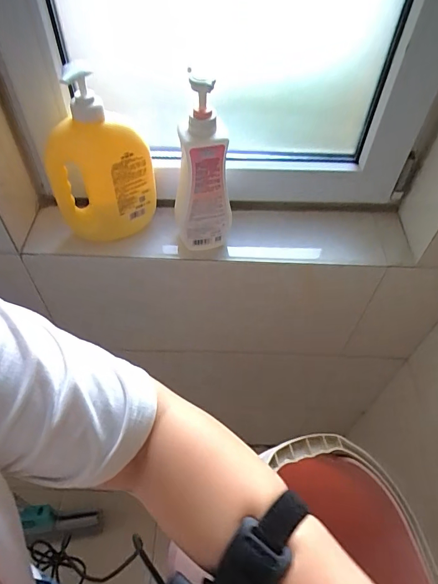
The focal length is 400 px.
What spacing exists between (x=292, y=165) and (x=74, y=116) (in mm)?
348

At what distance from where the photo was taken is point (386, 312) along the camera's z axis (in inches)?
30.47

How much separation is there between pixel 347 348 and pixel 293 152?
1.456ft

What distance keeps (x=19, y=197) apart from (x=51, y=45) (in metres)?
0.25

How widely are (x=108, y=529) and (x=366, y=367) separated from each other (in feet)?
2.97

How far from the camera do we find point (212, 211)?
61.0cm

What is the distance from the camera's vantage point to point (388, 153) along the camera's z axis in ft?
2.12

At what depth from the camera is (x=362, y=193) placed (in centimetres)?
71.8

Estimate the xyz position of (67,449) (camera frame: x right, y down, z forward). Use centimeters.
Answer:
(-9.3, 9.7, 24.6)

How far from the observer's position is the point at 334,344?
0.87m

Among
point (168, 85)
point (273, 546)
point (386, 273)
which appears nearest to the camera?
point (273, 546)

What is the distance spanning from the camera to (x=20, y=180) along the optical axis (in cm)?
66.4

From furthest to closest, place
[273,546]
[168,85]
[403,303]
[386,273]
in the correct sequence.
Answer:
[403,303] → [386,273] → [168,85] → [273,546]

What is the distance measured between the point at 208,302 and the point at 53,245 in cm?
29.2

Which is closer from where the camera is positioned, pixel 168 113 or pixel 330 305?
pixel 168 113

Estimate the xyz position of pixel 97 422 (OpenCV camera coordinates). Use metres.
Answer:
(-0.078, 0.084, 0.258)

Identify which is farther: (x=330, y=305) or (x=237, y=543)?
(x=330, y=305)

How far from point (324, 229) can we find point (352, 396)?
1.588 feet

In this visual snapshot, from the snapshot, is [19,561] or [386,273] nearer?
[19,561]

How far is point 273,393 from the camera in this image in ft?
3.28

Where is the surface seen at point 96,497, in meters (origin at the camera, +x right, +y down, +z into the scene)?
(-0.386, 0.648, 1.270)

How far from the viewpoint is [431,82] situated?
53.9 centimetres

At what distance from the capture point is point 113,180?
593 mm
